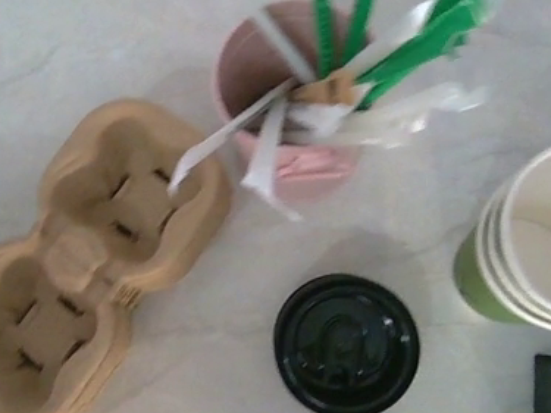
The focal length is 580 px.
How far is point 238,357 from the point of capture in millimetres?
404

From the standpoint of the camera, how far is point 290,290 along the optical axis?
1.363ft

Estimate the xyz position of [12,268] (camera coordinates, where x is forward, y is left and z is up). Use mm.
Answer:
(353, 169, -39)

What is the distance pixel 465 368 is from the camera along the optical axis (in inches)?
15.69

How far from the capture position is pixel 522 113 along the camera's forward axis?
0.444 meters

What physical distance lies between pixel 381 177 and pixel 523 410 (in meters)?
0.183

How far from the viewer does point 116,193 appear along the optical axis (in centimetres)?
38.9

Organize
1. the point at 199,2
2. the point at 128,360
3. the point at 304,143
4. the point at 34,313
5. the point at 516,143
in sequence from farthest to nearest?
the point at 199,2 → the point at 516,143 → the point at 128,360 → the point at 34,313 → the point at 304,143

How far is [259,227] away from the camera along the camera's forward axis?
1.404ft

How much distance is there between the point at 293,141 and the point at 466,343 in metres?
0.189

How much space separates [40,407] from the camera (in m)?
0.330

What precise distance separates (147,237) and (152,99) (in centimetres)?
13.2

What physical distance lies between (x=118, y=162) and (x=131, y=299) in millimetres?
96

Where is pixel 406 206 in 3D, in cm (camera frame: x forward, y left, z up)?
(42.9, -9.2, -0.1)

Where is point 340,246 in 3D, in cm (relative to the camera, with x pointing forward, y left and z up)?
(42.3, -4.5, -2.9)

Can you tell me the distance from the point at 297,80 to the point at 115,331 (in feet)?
0.657

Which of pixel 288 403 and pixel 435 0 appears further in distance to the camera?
pixel 288 403

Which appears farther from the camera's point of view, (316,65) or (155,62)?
(155,62)

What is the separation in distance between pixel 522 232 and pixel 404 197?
8.2 centimetres

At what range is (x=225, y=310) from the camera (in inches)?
16.24

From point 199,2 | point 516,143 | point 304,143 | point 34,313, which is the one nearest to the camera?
point 304,143

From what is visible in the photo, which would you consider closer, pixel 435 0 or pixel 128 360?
pixel 435 0

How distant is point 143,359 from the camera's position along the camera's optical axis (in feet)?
1.329
